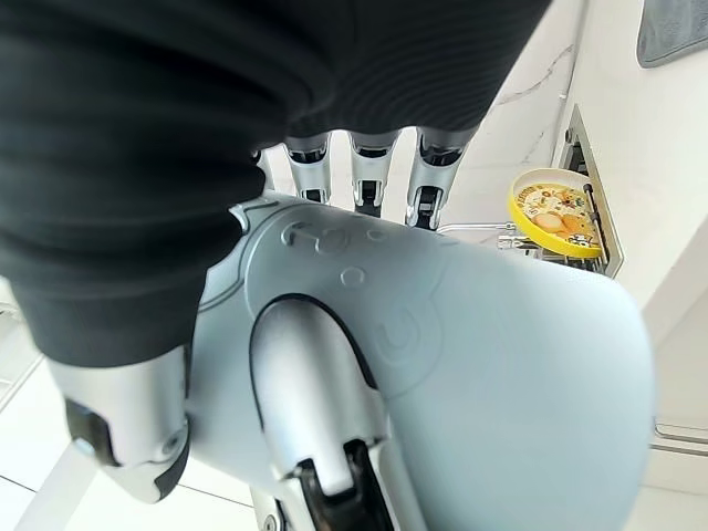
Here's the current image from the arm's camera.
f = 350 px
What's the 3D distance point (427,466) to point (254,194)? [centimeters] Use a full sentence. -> The 3D distance between point (427,466) and point (254,194) comes to 7.2 cm.
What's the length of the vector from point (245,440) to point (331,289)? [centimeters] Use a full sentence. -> Taking depth into account, point (245,440) and point (331,289) are 4.5 cm apart.
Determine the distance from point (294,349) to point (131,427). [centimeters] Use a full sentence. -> The distance from point (294,349) to point (131,427) is 3.8 cm.
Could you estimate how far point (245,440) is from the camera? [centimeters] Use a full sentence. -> The z-distance from the camera to point (245,440) is 8.8 cm.
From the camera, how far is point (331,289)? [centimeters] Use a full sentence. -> Point (331,289) lies at roughly 9.8 cm from the camera.
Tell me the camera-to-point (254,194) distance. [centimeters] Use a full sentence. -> Point (254,194) has a depth from the camera of 6.8 cm.
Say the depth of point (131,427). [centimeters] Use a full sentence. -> Point (131,427) is at a depth of 7.2 cm.
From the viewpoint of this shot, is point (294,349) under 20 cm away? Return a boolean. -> true
